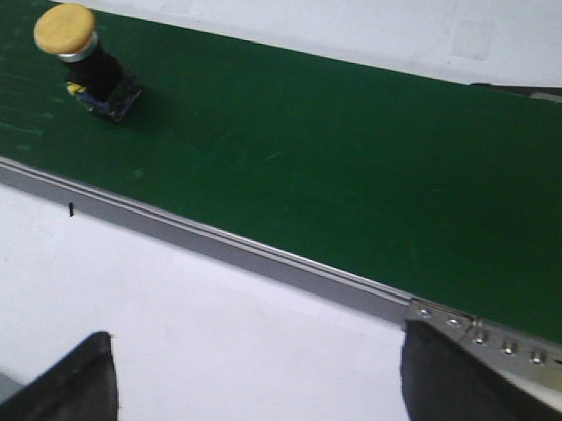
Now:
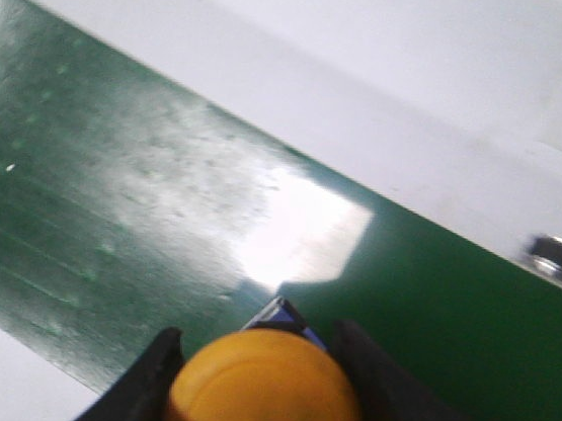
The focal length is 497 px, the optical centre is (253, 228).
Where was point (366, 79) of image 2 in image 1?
[326, 44]
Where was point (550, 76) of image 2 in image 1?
[447, 18]
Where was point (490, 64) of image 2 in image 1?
[406, 20]
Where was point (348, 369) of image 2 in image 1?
on the gripper
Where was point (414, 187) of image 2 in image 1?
hidden
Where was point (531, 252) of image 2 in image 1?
hidden
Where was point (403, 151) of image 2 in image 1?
hidden
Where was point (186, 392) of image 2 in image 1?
moved
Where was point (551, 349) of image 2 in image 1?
[474, 118]
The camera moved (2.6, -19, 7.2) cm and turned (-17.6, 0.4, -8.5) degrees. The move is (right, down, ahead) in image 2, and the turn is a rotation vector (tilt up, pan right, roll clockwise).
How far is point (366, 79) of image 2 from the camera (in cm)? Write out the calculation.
Match in image 1: (326, 44)
Lens distortion: small
Corrected for the turn = (326, 44) rotated by (17.6, -0.4, 8.5) degrees = (379, -142)
Disparity in y = -142 − 79 = -221 px
Pixels from centre = -142 − 228 = -370 px
Depth = (focal length × move down − pixels from centre × move ahead) ÷ disparity = (497 × (-19) − (-370) × 7.2) ÷ (-221) = (-9443 − (-2664)) ÷ (-221) = -6779 ÷ (-221) = 30.7 cm
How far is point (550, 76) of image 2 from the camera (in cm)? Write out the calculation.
Match in image 1: (447, 18)
Lens distortion: small
Corrected for the turn = (447, 18) rotated by (17.6, -0.4, 8.5) degrees = (528, -154)
Disparity in y = -154 − 76 = -230 px
Pixels from centre = -154 − 228 = -382 px
Depth = (focal length × move down − pixels from centre × move ahead) ÷ disparity = (497 × (-19) − (-382) × 7.2) ÷ (-230) = (-9443 − (-2750.4)) ÷ (-230) = -6692.6 ÷ (-230) = 29.1 cm
